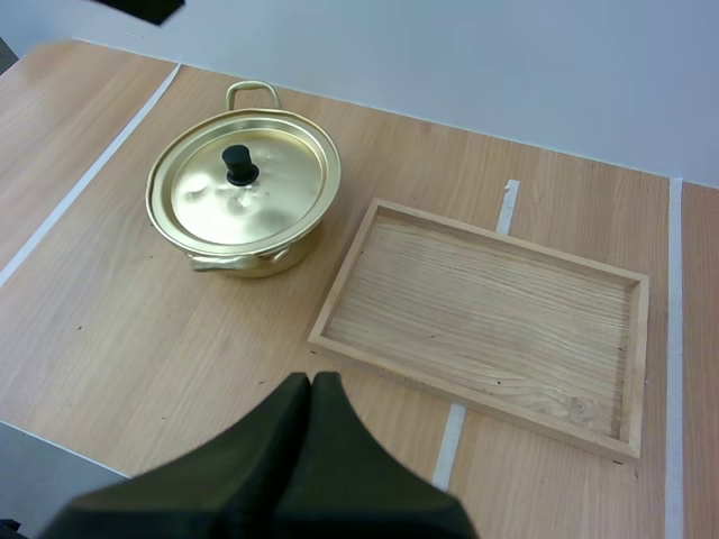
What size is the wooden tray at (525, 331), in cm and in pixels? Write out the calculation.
True size ≈ 25.9 cm
Edges: (341, 266), (643, 373)
Size in the image = √((643 − 341)² + (373 − 266)²) = 320 px
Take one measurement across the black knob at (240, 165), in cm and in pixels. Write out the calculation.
True size ≈ 3.4 cm
Edges: (235, 145), (246, 186)
Size in the image = √((246 − 235)² + (186 − 145)²) = 42 px
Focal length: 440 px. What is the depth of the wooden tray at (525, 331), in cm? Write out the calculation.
Distance from the camera = focal length × true size ÷ size in the image = 440 × 25.9 ÷ 320 = 35.6 cm
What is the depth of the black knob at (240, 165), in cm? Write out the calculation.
Distance from the camera = focal length × true size ÷ size in the image = 440 × 3.4 ÷ 42 = 35.6 cm
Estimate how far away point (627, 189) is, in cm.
45.8
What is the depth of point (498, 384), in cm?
35.4
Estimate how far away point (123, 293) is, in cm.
41.0
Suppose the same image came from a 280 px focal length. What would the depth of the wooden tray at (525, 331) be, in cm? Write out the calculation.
Distance from the camera = focal length × true size ÷ size in the image = 280 × 25.9 ÷ 320 = 22.7 cm
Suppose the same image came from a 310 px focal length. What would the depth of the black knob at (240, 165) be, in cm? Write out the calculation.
Distance from the camera = focal length × true size ÷ size in the image = 310 × 3.4 ÷ 42 = 25.1 cm
